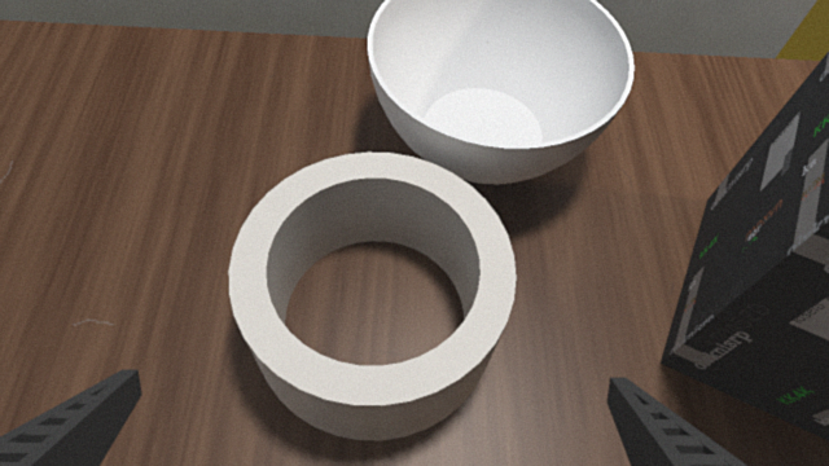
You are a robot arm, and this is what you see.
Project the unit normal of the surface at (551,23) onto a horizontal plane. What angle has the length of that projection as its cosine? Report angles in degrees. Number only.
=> 18
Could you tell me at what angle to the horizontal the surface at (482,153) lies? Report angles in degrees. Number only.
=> 85
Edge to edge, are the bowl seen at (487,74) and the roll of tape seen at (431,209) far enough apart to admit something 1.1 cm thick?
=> No.
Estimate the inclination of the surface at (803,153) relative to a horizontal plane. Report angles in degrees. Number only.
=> 90
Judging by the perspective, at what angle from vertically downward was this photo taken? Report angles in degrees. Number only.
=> 32
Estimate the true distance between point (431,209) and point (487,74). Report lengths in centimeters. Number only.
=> 11.3
